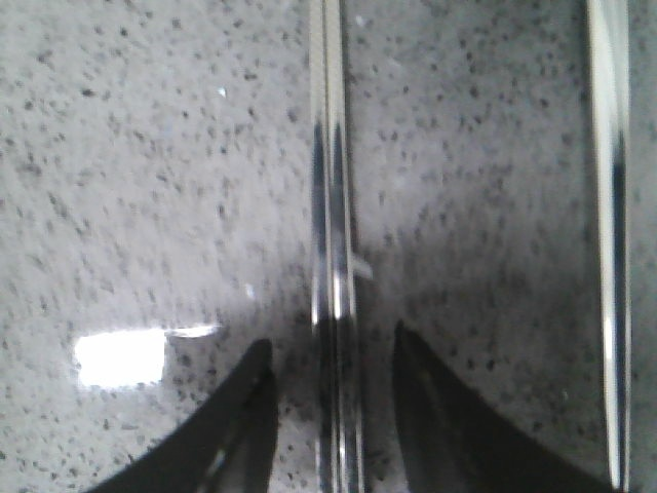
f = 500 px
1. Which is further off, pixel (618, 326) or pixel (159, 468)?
pixel (618, 326)
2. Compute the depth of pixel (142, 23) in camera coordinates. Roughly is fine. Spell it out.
one hundred twenty-five millimetres
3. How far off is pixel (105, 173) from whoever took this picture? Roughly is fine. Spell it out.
one hundred twenty-seven millimetres
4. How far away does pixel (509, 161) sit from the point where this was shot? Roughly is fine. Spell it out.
one hundred twenty-one millimetres
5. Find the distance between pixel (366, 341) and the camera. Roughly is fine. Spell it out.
one hundred twenty-five millimetres
